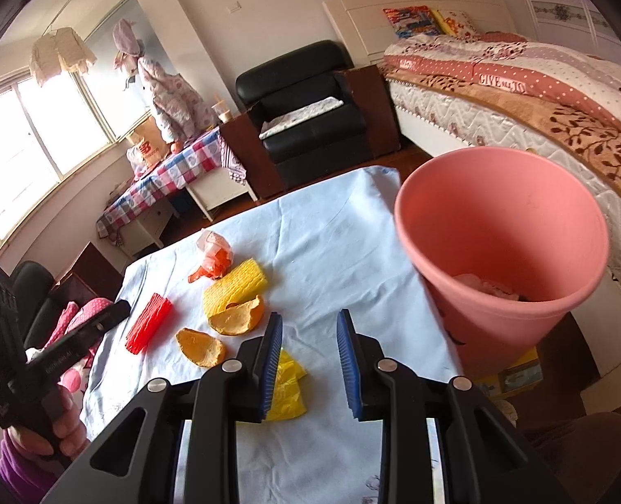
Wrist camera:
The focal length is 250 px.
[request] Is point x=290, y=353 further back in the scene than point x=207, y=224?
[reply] No
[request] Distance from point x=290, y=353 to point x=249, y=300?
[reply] 8.6 centimetres
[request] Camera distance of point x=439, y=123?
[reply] 79.1 centimetres
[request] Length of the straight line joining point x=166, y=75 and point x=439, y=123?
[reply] 173.9 centimetres
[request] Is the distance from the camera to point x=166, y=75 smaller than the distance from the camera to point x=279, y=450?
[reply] No
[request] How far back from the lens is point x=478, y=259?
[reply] 32.1 centimetres
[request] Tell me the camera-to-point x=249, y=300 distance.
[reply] 26.4 centimetres
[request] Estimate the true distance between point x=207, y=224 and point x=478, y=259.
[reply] 167.6 centimetres
